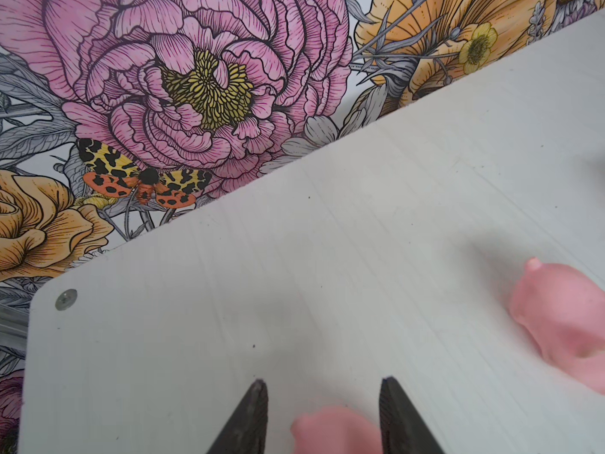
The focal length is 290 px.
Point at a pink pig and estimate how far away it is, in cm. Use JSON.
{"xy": [591, 335], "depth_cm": 10.2}
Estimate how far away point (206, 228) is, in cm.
17.9
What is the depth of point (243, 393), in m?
0.128
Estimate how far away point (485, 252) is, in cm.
14.9
